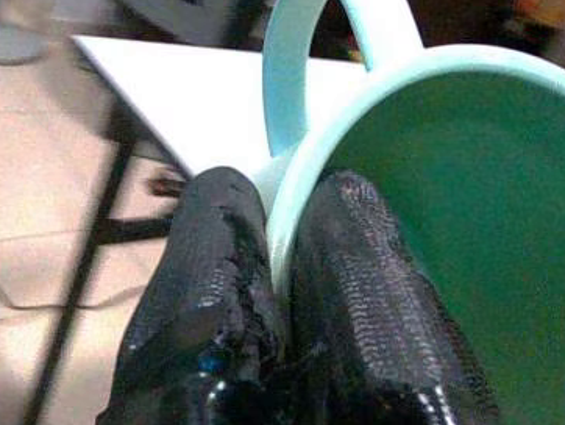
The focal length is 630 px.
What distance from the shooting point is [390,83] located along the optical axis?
92 millimetres

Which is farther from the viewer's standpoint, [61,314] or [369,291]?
[61,314]

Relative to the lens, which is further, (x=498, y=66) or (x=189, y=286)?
(x=498, y=66)

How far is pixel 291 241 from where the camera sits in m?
0.078

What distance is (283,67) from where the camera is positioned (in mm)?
138

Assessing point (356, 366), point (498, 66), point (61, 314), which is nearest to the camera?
point (356, 366)

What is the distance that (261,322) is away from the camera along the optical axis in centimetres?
6.2

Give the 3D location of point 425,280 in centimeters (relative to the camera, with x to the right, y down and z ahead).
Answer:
(1.5, 0.7, 6.8)

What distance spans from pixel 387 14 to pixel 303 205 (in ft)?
0.138

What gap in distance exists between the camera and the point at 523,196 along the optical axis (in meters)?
0.116

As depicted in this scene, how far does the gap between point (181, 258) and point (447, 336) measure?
0.027 meters

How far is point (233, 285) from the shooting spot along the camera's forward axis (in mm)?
63

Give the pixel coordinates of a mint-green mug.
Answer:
(504,296)

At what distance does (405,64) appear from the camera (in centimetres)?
9.2

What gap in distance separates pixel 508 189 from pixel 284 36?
0.054 m

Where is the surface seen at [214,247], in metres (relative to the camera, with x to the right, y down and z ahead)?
(-0.007, 0.004, 0.068)

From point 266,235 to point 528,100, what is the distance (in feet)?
0.155

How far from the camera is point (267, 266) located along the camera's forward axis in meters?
0.069
